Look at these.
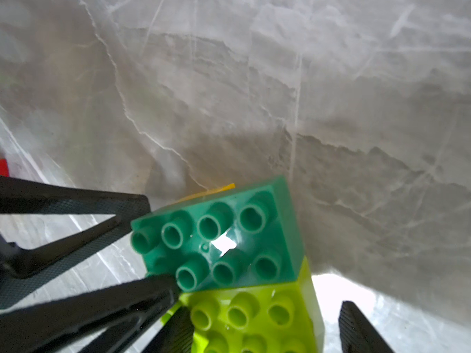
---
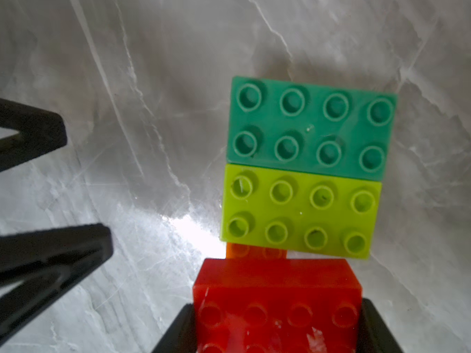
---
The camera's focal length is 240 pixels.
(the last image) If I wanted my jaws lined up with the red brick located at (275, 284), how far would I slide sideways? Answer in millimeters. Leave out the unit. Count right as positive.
+5
